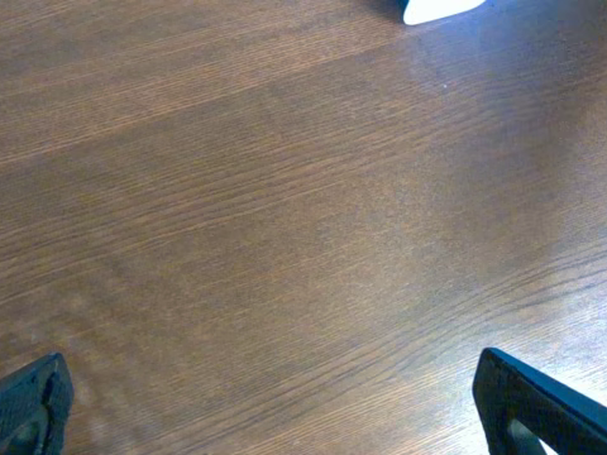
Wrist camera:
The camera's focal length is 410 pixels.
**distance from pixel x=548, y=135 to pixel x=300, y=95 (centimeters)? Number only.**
23.4

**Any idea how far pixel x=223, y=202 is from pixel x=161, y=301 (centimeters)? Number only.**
9.7

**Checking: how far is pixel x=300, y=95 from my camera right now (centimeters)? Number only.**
36.6

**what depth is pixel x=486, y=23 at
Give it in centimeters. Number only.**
39.8

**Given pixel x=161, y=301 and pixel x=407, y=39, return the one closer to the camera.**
pixel x=161, y=301

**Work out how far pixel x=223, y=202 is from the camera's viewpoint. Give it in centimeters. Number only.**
34.7

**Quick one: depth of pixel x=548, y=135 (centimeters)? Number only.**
39.4

